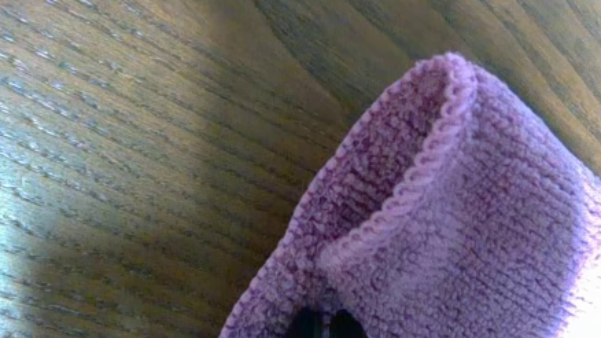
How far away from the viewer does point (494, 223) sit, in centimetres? Around 10.8 centimeters.
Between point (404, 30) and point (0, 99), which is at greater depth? Point (404, 30).
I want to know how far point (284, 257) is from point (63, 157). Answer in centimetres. Around 4.5 centimeters.
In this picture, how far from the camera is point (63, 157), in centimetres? Around 8.2 centimeters.
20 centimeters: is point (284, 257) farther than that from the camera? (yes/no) No.
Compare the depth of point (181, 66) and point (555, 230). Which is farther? Point (555, 230).
